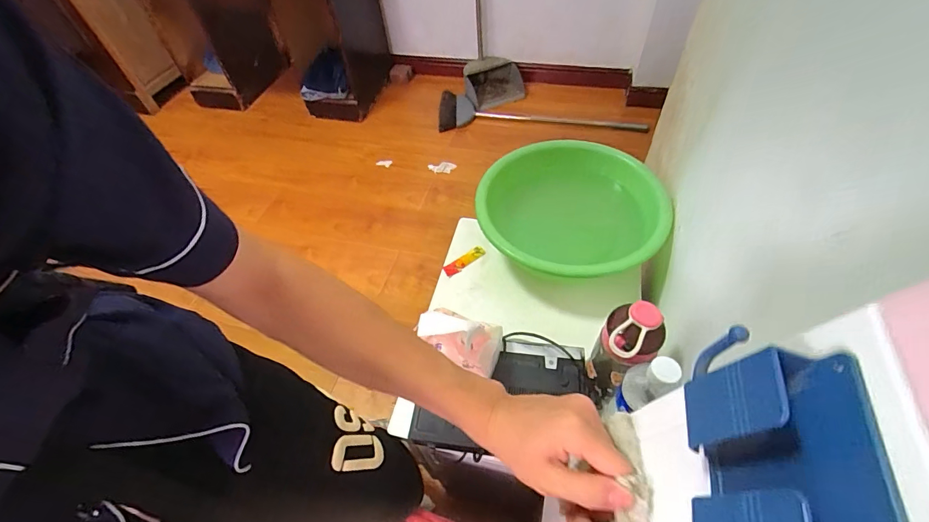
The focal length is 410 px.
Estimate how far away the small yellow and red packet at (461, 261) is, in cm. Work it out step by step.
Opposite edges: (445, 273), (483, 248)
True size: about 9.4 cm
Size in pixels = sqrt((483 - 445)^2 + (273 - 248)^2) = 45 px
Distance = focal length * true size / size in pixels = 410 * 9.4 / 45 = 85.6 cm
